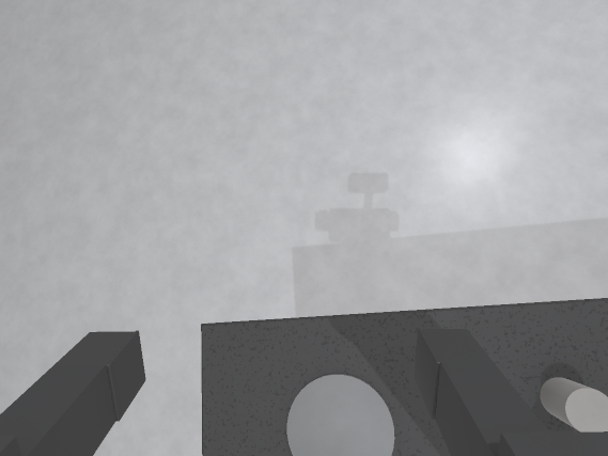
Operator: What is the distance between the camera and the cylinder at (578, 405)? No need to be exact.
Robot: Somewhere near 240 mm.
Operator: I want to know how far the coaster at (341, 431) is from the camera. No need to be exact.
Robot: Roughly 297 mm from the viewpoint.
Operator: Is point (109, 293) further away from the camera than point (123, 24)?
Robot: nope
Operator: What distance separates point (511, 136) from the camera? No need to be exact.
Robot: 938 mm from the camera.
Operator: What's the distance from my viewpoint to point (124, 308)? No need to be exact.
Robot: The camera is 1039 mm from point (124, 308).
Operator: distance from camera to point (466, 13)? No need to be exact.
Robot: It's about 1027 mm away.
